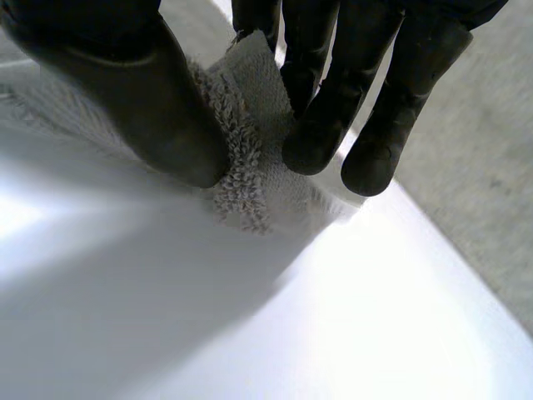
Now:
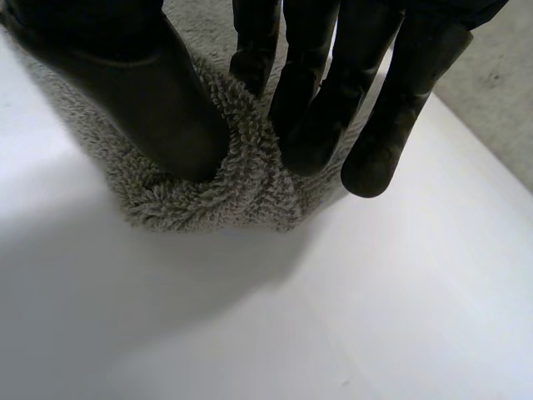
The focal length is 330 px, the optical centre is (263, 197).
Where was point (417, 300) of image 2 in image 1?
[281, 324]
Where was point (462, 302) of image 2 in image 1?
[337, 325]
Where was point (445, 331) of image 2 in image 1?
[312, 358]
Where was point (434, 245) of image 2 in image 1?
[313, 263]
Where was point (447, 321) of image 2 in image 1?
[315, 347]
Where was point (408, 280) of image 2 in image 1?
[274, 301]
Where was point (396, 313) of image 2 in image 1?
[250, 339]
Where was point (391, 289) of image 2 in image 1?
[249, 312]
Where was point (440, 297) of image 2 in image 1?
[310, 320]
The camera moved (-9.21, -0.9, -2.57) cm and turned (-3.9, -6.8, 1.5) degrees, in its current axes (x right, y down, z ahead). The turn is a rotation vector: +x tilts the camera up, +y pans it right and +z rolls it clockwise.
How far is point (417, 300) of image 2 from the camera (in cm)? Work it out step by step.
Match in image 1: (281, 324)
Lens distortion: small
Without the rotation = (281, 324) rotated by (3.9, 6.8, -1.5) degrees = (323, 299)
Disparity in x = 323 - 417 = -94 px
Pixels from centre = 323 - 263 = 60 px
Depth = (focal length * move right - pixels from centre * move ahead) / disparity = (330 * (-9.21) - 60 * (-2.57)) / (-94) = (-3039.3 - (-154.2)) / (-94) = -2885.1 / (-94) = 30.7 cm
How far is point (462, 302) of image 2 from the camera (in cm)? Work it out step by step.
Match in image 1: (337, 325)
Lens distortion: small
Without the rotation = (337, 325) rotated by (3.9, 6.8, -1.5) degrees = (380, 301)
Disparity in x = 380 - 462 = -82 px
Pixels from centre = 380 - 263 = 117 px
Depth = (focal length * move right - pixels from centre * move ahead) / disparity = (330 * (-9.21) - 117 * (-2.57)) / (-82) = (-3039.3 - (-300.69)) / (-82) = -2738.61 / (-82) = 33.4 cm
